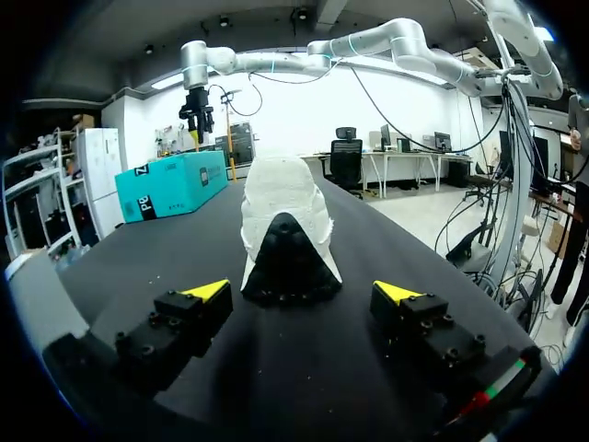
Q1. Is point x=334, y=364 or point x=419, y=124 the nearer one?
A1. point x=334, y=364

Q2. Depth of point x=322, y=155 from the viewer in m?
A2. 2.78

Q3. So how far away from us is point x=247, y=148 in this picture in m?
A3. 2.78

